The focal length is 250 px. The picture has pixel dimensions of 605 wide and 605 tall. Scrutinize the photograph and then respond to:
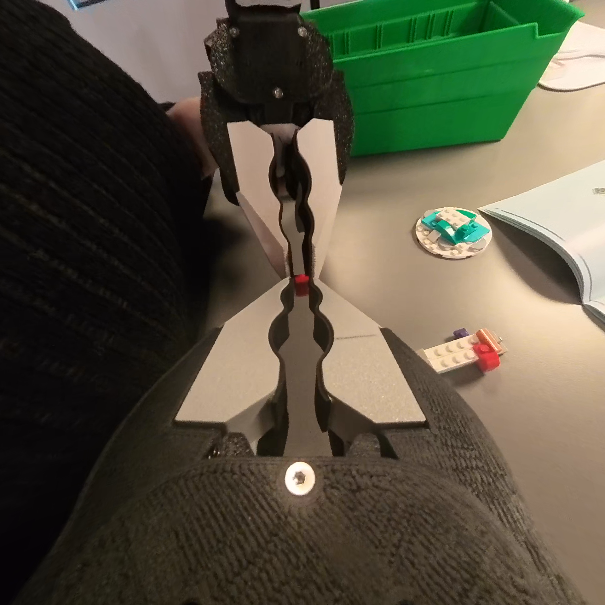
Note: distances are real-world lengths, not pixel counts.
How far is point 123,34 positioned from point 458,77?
9.840 ft

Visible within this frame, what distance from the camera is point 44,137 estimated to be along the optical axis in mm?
110

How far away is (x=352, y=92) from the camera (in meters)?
0.265

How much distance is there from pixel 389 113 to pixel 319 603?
36.4cm

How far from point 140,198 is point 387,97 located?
0.879ft

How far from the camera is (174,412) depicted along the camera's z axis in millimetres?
67

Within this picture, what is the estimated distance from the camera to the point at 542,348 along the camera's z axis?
17.5 cm

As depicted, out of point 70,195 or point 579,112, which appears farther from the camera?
point 579,112

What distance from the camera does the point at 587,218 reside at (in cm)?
19.6

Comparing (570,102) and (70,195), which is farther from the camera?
(570,102)

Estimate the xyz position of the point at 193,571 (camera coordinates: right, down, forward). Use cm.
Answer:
(-1.7, 4.2, 4.0)

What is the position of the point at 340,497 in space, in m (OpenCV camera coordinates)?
(0.007, 0.036, 0.047)

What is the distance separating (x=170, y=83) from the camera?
226.1cm

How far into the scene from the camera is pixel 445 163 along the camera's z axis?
0.972ft

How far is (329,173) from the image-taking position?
154mm

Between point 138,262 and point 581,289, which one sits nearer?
point 138,262

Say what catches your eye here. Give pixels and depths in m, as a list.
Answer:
- dark knitted sleeve [82, 229]: 0.112 m
- big green plastic bin [442, 82]: 0.252 m
- open instruction book [556, 245]: 0.191 m

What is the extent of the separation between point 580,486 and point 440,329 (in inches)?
4.22
